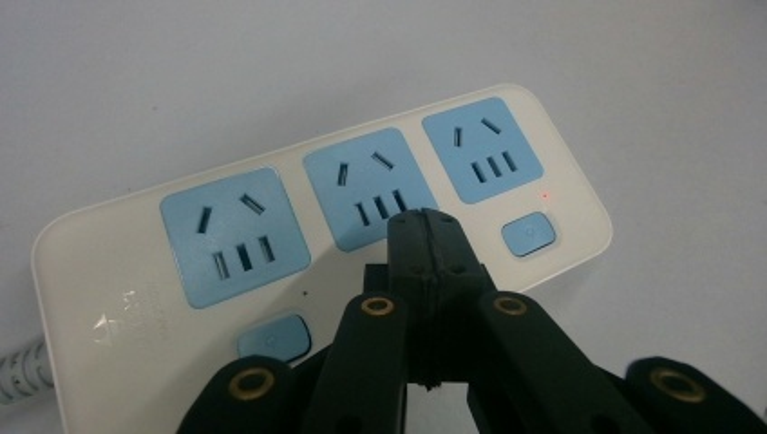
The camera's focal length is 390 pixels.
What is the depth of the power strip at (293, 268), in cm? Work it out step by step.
Real size ≈ 16.6 cm
Edge pixels: (49, 344), (585, 178)
Size in the image = √((585 − 49)² + (344 − 178)²) = 561 px
Depth = focal length × real size ÷ size in the image = 390 × 16.6 ÷ 561 = 11.5 cm
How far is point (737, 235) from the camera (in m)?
0.177
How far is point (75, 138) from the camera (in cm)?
14.4
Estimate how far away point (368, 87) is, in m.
0.171
